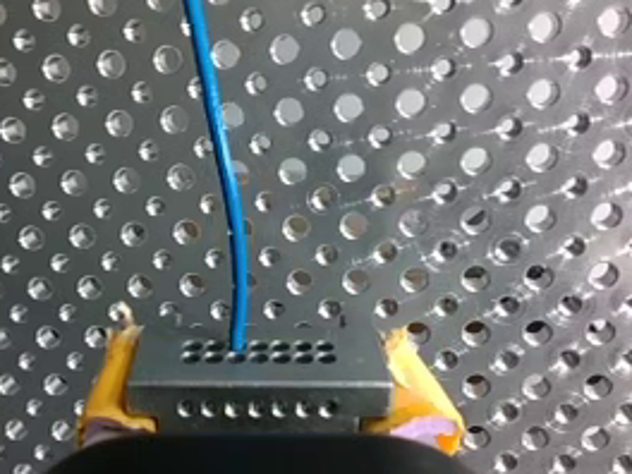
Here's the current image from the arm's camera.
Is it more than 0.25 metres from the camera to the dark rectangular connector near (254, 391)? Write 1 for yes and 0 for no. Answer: 0
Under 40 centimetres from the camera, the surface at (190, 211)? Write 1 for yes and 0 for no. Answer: 1
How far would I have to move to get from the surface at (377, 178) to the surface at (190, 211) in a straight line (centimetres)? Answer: ~6.7 centimetres
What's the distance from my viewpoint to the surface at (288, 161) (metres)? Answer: Somewhere near 0.248 metres.
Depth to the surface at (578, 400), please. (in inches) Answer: It's 10.3 inches away.
